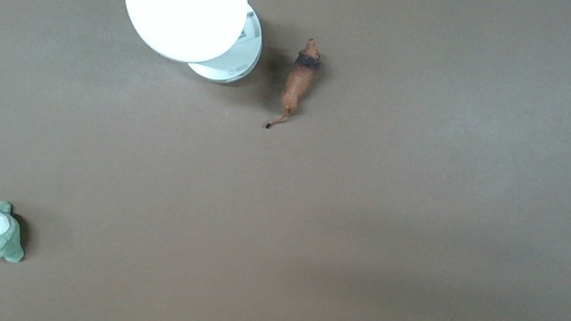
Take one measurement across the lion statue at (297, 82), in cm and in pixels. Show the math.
Real size ≈ 12.7 cm
Edge pixels: (277, 124), (315, 47)
Size in pixels = √((315 − 277)² + (124 − 47)²) = 86 px
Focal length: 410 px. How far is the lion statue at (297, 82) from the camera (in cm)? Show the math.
Distance = focal length × real size / size in pixels = 410 × 12.7 / 86 = 60.5 cm
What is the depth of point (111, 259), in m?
0.674
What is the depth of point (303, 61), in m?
0.537
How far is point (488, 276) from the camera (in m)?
0.655
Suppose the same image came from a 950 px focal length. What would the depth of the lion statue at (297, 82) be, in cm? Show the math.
Distance = focal length × real size / size in pixels = 950 × 12.7 / 86 = 140.3 cm
